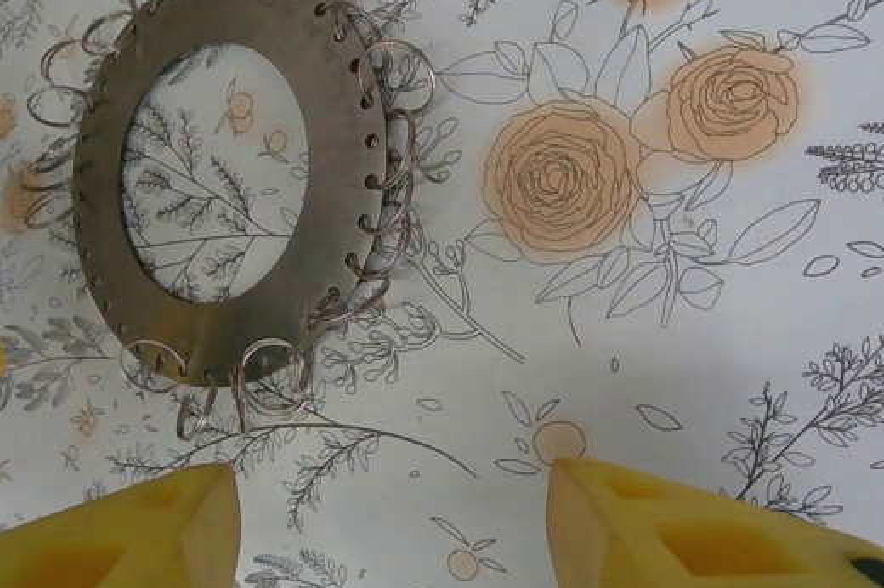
Prompt: How much does the wrist need to advance for the fingertips to be even with the metal plate at <238, 11>? [mm] Roughly is fine.
Response: 158

Prompt: Relative to my gripper, is the metal plate at <238, 11> on the left or the right?
Response: left

Prompt: Quick one: in the hand's frame, is the metal plate at <238, 11> up or down from the tool line, and how far? [mm] Roughly is fine.
Response: 48 up

